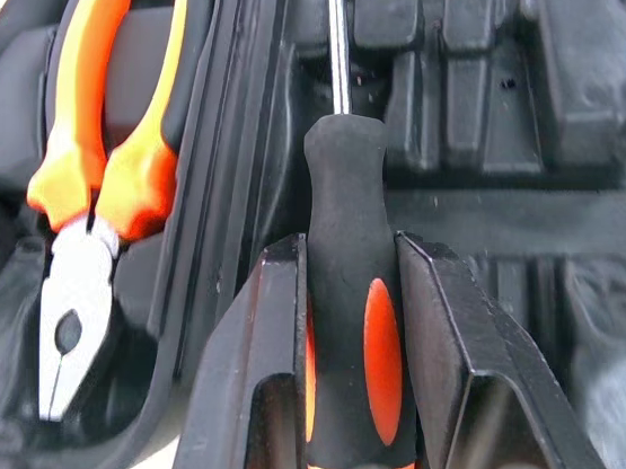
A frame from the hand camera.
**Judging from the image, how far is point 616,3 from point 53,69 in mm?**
153 mm

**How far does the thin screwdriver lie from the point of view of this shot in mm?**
86 mm

